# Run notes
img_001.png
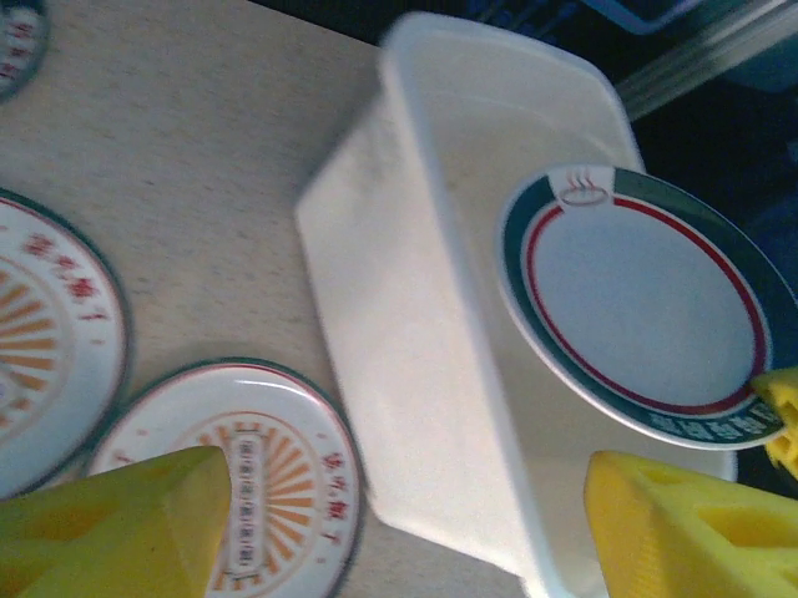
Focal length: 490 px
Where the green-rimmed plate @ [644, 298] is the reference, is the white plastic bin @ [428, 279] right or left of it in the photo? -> Left.
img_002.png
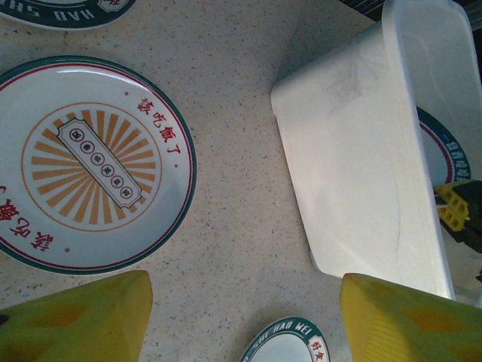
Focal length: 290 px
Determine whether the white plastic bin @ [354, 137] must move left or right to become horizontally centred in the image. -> Left.
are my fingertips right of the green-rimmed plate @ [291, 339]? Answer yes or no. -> No.
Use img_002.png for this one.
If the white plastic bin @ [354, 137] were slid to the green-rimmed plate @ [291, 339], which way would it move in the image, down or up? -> Down.
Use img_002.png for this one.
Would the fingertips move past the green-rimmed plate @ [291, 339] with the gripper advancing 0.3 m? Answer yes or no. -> Yes.
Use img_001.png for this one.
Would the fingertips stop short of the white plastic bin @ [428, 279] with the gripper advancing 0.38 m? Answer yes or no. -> No.
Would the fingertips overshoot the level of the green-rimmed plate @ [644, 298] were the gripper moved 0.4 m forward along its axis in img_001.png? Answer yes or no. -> Yes.
